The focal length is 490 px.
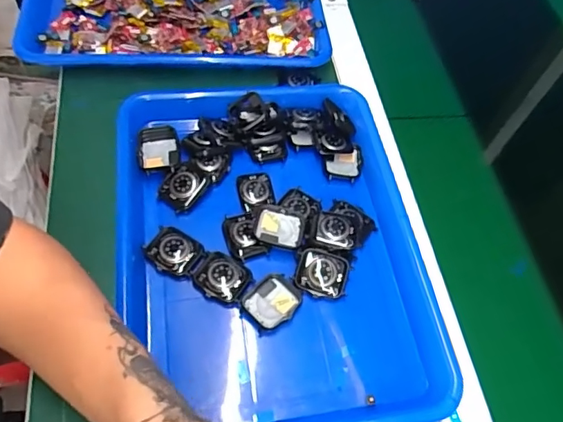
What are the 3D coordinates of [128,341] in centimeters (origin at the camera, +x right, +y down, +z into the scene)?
(-8.9, 7.6, 28.6)

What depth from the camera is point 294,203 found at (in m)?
0.445

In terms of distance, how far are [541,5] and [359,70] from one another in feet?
1.009

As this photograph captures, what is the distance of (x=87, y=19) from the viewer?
0.546 m

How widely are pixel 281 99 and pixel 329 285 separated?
20.3cm

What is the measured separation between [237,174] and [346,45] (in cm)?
29.5

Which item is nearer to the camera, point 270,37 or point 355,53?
point 270,37

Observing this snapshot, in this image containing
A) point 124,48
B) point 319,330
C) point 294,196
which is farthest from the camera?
point 124,48

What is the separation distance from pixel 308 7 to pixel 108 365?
18.03 inches

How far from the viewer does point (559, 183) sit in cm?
89.1

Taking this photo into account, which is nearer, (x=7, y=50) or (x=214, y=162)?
(x=214, y=162)

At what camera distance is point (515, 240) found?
3.173 ft

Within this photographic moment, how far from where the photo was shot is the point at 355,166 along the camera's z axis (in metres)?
0.485

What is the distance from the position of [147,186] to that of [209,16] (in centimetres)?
24.0

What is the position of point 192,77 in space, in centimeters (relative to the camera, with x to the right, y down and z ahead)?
(-9.8, -14.7, 54.1)

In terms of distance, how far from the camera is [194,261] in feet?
1.357

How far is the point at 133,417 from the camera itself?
24.8 centimetres

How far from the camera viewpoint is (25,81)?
4.542 ft

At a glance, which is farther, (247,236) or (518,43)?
(518,43)

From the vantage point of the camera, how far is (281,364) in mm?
382

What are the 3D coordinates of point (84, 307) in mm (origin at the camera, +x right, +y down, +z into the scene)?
(-122, 60, 304)

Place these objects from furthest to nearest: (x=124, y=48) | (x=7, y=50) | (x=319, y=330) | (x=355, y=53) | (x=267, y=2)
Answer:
(x=7, y=50) → (x=355, y=53) → (x=267, y=2) → (x=124, y=48) → (x=319, y=330)

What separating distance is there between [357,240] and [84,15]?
1.293 ft
